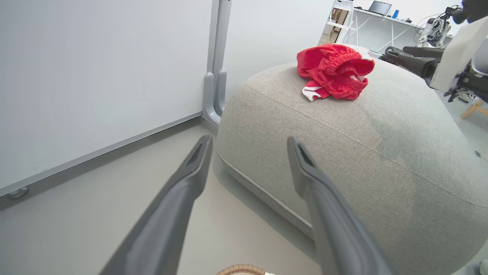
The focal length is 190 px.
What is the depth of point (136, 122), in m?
0.549
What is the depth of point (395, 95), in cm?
46.4
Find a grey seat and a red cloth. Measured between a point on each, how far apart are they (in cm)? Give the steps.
Grey seat: at (385, 141), depth ≈ 31.7 cm
Red cloth: at (333, 64), depth ≈ 34.6 cm
Offset in the image plane ≈ 16.5 cm
Depth offset = 34.6 - 31.7 = 2.9 cm
Distance = sqrt(offset in the image plane^2 + depth offset^2) = sqrt(16.5^2 + 2.9^2) = 16.8 cm
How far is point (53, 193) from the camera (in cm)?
44.9
